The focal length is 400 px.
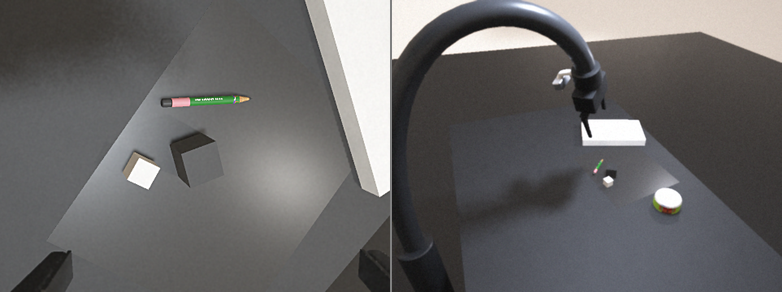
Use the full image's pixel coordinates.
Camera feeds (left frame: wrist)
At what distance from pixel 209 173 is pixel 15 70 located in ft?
0.635

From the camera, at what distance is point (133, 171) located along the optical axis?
1.206 feet

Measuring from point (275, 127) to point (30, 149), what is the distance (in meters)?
0.251

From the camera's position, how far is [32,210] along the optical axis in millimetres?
366

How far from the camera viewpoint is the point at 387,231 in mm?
1907

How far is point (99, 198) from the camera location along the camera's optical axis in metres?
0.386

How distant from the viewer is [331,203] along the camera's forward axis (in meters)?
0.496

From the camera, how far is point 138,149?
0.388 m

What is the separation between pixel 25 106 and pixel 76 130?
48 millimetres

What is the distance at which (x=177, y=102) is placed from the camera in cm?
38.2

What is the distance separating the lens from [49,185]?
36.6 centimetres

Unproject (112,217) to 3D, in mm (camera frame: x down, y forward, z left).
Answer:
(71, 396, 82)

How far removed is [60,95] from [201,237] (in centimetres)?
21.2

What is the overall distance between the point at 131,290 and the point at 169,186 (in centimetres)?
12.1

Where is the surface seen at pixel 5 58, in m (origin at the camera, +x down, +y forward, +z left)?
(-0.072, 0.327, 0.157)

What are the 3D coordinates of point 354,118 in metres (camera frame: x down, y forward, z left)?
(-0.031, 0.445, -0.173)

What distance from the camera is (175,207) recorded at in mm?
418
